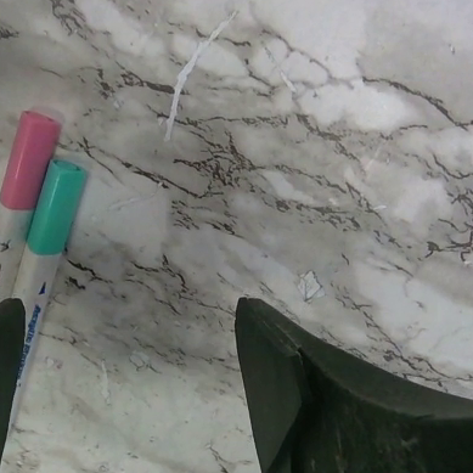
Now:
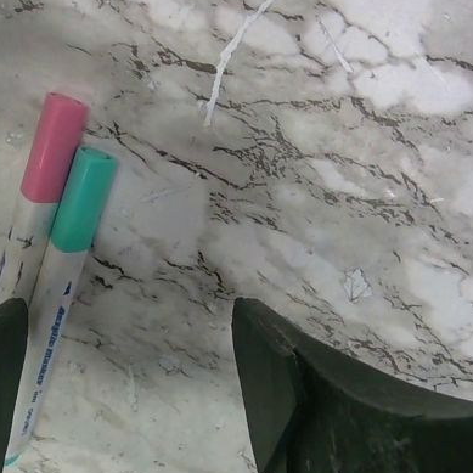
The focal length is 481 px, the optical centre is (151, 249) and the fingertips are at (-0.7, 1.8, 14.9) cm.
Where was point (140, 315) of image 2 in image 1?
[111, 314]
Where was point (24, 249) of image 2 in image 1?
[2, 252]
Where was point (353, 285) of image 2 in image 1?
[306, 286]
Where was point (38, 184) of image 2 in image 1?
[14, 192]
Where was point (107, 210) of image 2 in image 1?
[79, 217]
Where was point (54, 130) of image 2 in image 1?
[28, 144]
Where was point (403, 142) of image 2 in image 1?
[345, 155]
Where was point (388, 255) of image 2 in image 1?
[337, 258]
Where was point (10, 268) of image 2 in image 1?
out of view
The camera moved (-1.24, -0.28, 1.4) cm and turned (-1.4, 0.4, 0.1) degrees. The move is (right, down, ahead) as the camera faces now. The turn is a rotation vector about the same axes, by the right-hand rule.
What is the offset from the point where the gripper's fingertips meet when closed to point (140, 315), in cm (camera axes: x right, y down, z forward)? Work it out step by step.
In image 1: (111, 314)
Lens distortion: small
Corrected for the turn = (111, 314) rotated by (1.4, -0.4, -0.1) degrees = (108, 302)
Parallax in x = 108 - 140 = -32 px
Pixels from centre = 108 - 151 = -43 px
Depth = (focal length · move right - pixels from centre · move ahead) / parallax = (481 · (-1.24) - (-43) · 1.4) / (-32) = (-596.44 - (-60.2)) / (-32) = -536.24 / (-32) = 16.8 cm
Right of the camera = (x - centre x) · depth / focal length = (140 - 151) · 16.8 / 481 = -0.4 cm
Down from the camera = (y - centre y) · depth / focal length = (315 - 249) · 16.8 / 481 = 2.3 cm
Offset = (right, down, depth) - fingertips = (-0.4, 2.3, 16.8) - (-0.7, 1.8, 14.9) = (0.3, 0.5, 1.9) cm
Between the fingers? maybe
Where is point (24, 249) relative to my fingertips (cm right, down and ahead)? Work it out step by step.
In image 1: (2, 252)
Lens distortion: small
Corrected for the turn = (2, 252) rotated by (1.4, -0.4, -0.1) degrees = (-2, 241)
Parallax in x = -2 - 24 = -26 px
Pixels from centre = -2 - 151 = -153 px
Depth = (focal length · move right - pixels from centre · move ahead) / parallax = (481 · (-1.24) - (-153) · 1.4) / (-26) = (-596.44 - (-214.2)) / (-26) = -382.24 / (-26) = 14.7 cm
Right of the camera = (x - centre x) · depth / focal length = (24 - 151) · 14.7 / 481 = -3.9 cm
Down from the camera = (y - centre y) · depth / focal length = (249 - 249) · 14.7 / 481 = 0.0 cm
Offset = (right, down, depth) - fingertips = (-3.9, 0.0, 14.7) - (-0.7, 1.8, 14.9) = (-3.2, -1.8, -0.2) cm
Between the fingers? maybe
